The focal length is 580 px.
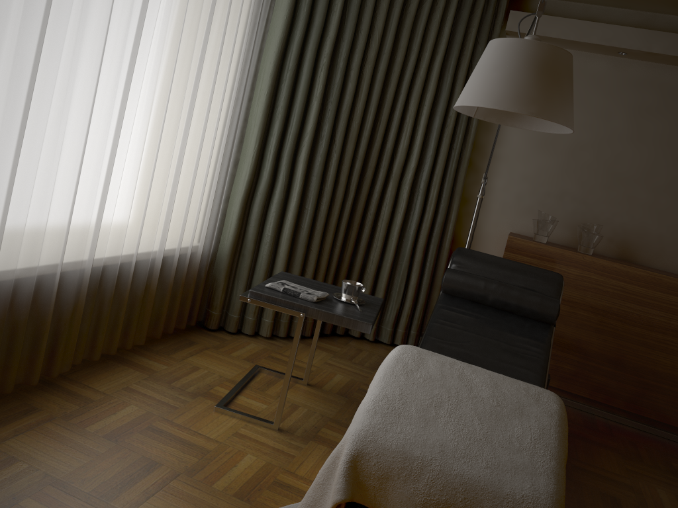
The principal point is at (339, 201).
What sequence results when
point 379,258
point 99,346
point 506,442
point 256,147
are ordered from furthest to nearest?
point 379,258 → point 256,147 → point 99,346 → point 506,442

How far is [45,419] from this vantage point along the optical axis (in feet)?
6.69

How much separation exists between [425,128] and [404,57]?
1.51ft

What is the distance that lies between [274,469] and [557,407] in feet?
3.25

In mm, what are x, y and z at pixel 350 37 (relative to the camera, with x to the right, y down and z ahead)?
(66, -933, 3322)

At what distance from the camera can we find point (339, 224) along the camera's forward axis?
3565 millimetres

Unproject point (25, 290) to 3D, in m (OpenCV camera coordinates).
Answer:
(-1.10, 0.31, 2.05)

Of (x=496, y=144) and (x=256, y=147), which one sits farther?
(x=496, y=144)

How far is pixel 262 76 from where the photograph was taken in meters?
3.19

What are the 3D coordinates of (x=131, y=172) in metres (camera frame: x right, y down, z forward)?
(-0.87, -0.12, 2.44)

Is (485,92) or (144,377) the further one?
(144,377)

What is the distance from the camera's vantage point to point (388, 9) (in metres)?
3.46

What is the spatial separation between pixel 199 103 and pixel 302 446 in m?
1.62

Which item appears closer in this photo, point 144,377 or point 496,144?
point 144,377

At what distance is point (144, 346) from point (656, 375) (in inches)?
110

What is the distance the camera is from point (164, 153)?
2.63 m

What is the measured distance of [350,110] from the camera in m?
3.48

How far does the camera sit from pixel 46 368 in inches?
89.3

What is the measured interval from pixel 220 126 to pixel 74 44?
1.09 m

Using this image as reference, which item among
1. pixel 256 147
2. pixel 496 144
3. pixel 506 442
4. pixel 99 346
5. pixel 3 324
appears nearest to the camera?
pixel 506 442

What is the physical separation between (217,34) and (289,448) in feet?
6.17

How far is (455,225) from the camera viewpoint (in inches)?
153

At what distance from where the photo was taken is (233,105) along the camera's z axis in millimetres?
3032
